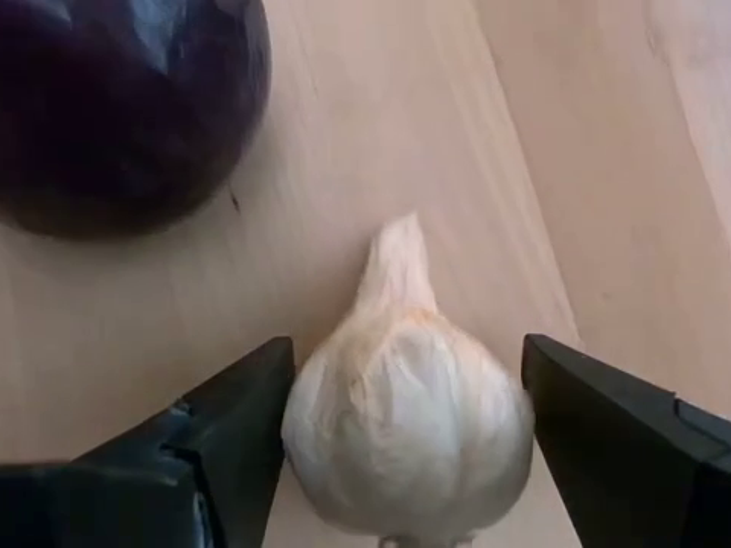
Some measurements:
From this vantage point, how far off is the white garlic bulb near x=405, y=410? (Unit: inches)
3.2in
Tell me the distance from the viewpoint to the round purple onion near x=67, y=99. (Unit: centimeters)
7.2cm
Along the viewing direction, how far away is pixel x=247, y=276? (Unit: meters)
0.117m
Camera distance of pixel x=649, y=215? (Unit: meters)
0.128m
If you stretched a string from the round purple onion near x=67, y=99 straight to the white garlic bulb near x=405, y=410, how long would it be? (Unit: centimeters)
7.0cm
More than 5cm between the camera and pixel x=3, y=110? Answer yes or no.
yes
